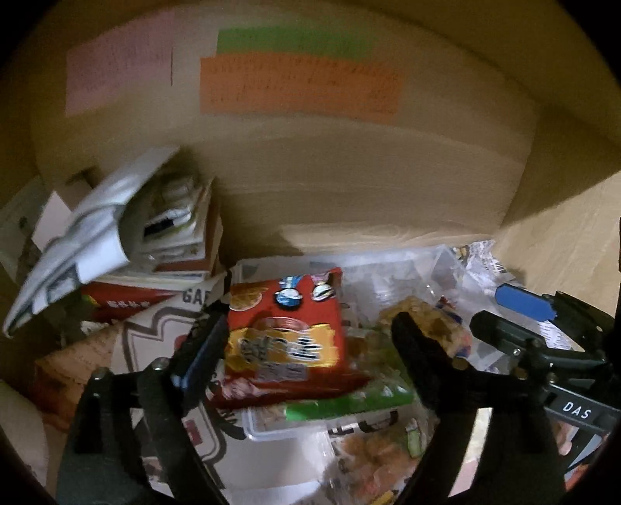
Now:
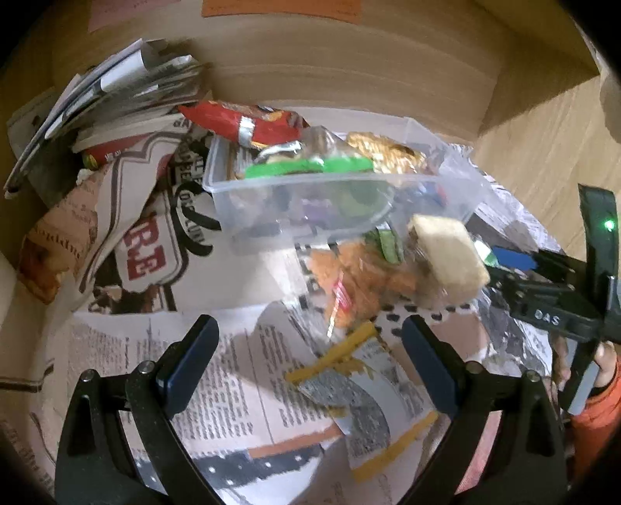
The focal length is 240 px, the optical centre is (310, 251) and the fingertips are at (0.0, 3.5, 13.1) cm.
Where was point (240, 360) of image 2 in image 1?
out of view
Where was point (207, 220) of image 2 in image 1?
[236, 399]
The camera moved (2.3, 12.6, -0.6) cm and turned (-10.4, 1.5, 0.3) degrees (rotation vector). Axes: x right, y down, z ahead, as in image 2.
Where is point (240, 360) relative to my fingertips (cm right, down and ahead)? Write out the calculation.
Match in image 1: out of view, so can't triangulate
Depth ~ 13.0 cm
Right of the camera ~ -4.2 cm
Down from the camera ~ 6.6 cm
From the fingertips = (right, down, depth) - fingertips = (-4.2, 6.6, 13.0) - (0.0, 3.5, 13.1) = (-4.2, 3.1, -0.1) cm
Between the fingers? no
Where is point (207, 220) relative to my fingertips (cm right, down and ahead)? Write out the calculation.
Match in image 1: (236, 399)
Lens distortion: too large to triangulate
Depth ~ 20.5 cm
Right of the camera ~ -9.5 cm
Down from the camera ~ -2.8 cm
From the fingertips = (right, down, depth) - fingertips = (-9.5, -2.8, 20.5) - (0.0, 3.5, 13.1) = (-9.5, -6.3, 7.4) cm
Between the fingers? no
